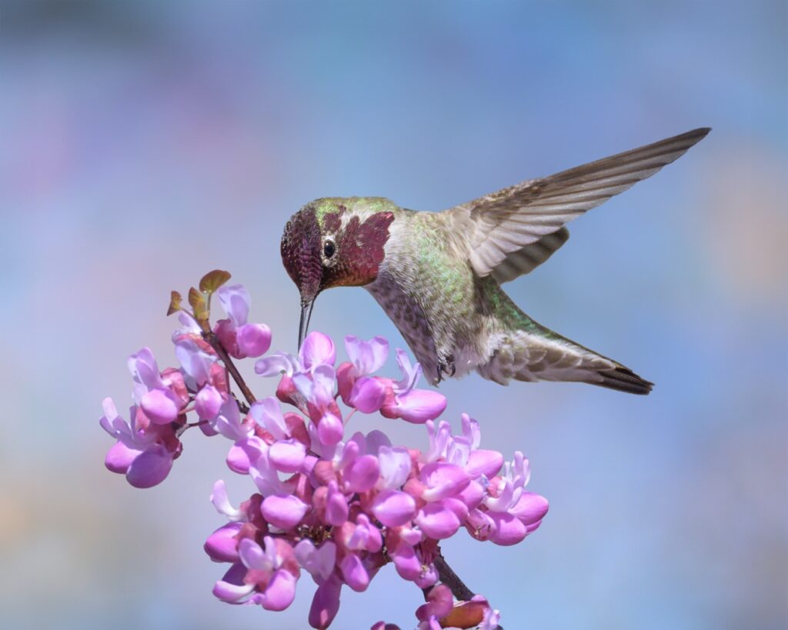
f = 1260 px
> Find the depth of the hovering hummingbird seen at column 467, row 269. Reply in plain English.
280 mm or so.
